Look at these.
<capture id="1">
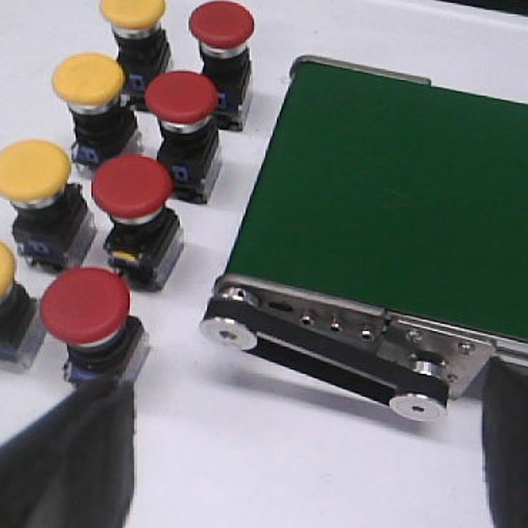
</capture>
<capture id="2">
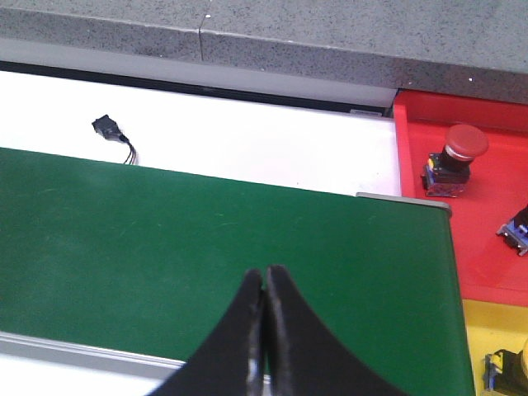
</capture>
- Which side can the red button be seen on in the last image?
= right
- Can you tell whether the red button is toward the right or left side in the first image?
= left
